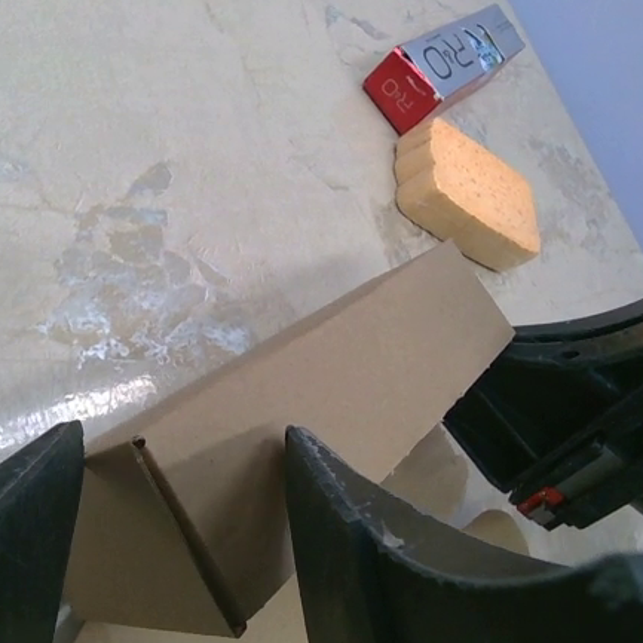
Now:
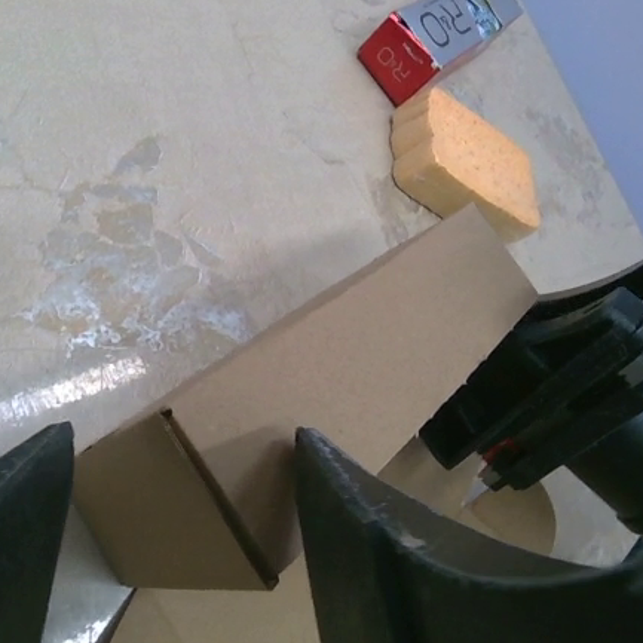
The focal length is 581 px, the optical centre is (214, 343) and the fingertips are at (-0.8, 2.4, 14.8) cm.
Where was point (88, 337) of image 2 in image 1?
[98, 350]
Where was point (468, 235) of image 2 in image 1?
[445, 269]
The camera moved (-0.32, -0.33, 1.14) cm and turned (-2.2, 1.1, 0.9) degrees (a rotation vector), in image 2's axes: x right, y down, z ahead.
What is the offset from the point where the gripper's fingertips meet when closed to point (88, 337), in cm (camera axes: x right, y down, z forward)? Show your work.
In image 1: (98, 350)
Lens distortion: small
With the camera's turn undone = (98, 350) rotated by (2.2, -1.1, -0.9) degrees = (86, 330)
Parallax in y = 330 − 337 = -7 px, too small to triangulate
Depth by eye ≈ 23.2 cm
Right of the camera = (x − centre x) × depth ÷ focal length = (88 − 214) × 23.2 ÷ 581 = -5.0 cm
Down from the camera = (y − centre y) × depth ÷ focal length = (337 − 343) × 23.2 ÷ 581 = -0.2 cm
Offset = (right, down, depth) − fingertips = (-5.0, -0.2, 23.2) − (-0.8, 2.4, 14.8) = (-4.2, -2.6, 8.4) cm
Between the fingers? no
